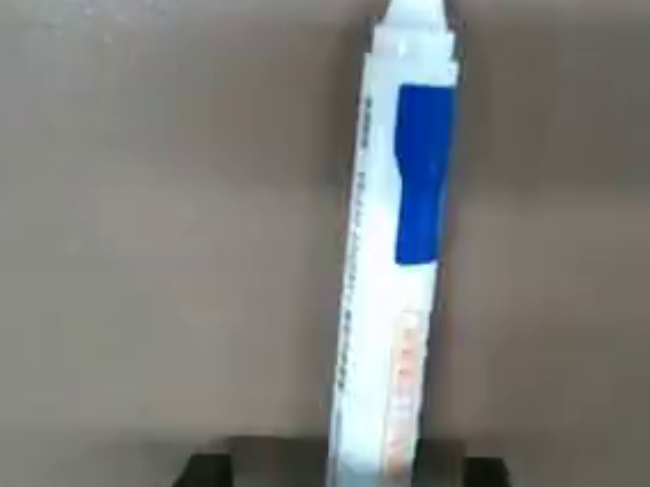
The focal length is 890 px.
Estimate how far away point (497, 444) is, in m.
0.159
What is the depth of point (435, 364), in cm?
15.7
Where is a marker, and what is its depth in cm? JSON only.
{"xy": [409, 72], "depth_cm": 13.6}
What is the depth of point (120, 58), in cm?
14.7
